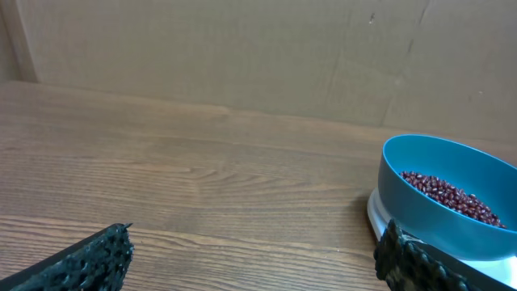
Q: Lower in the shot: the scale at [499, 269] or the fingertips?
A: the scale at [499, 269]
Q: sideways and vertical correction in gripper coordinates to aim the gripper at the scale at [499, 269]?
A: 25.8 centimeters to the right, 16.9 centimeters down
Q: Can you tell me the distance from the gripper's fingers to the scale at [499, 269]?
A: 33.2 centimeters
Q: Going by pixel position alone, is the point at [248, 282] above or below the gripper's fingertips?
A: below
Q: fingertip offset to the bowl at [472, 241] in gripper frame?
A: 19.1 centimeters to the right, 10.5 centimeters down, 10.0 centimeters forward
